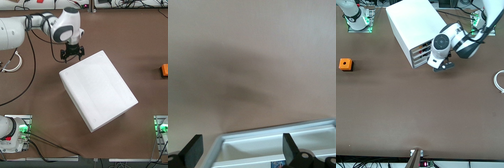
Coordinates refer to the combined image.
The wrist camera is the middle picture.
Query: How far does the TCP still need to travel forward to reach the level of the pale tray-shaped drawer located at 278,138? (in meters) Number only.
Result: 0.122
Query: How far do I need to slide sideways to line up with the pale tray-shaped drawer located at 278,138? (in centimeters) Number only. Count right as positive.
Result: 6.8
